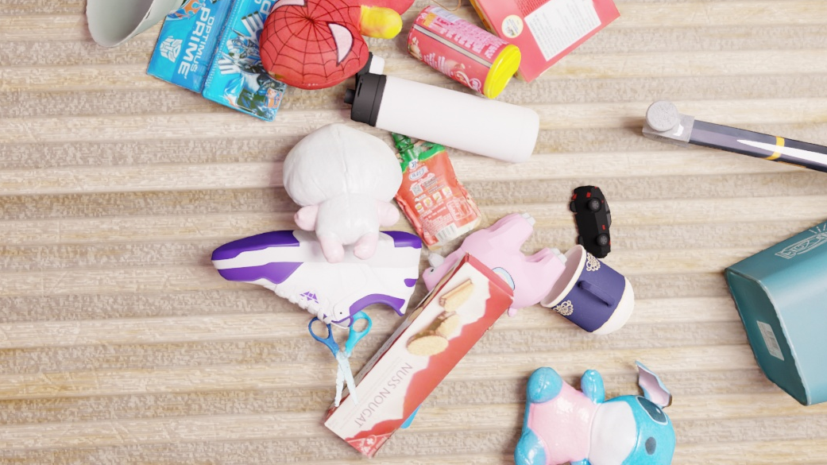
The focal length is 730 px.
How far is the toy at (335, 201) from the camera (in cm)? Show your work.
Edge pixels: (336, 123), (336, 262)
Physical span ≈ 16.0 cm
Span in pixels = 262 - 123 = 139 px
Distance from the camera = focal length · physical span / span in pixels = 730 · 16.0 / 139 = 84.0 cm
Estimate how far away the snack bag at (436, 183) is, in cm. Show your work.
Edge pixels: (392, 133), (452, 241)
Physical span ≈ 15.2 cm
Span in pixels = √((452 - 392)² + (241 - 133)²) = 124 px
Distance from the camera = focal length · physical span / span in pixels = 730 · 15.2 / 124 = 89.5 cm
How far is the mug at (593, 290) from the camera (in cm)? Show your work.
Edge pixels: (560, 275), (630, 315)
Physical span ≈ 9.6 cm
Span in pixels = √((630 - 560)² + (315 - 275)²) = 81 px
Distance from the camera = focal length · physical span / span in pixels = 730 · 9.6 / 81 = 86.5 cm
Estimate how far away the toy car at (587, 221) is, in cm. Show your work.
Edge pixels: (584, 185), (600, 258)
Physical span ≈ 9.3 cm
Span in pixels = √((600 - 584)² + (258 - 185)²) = 75 px
Distance from the camera = focal length · physical span / span in pixels = 730 · 9.3 / 75 = 90.5 cm
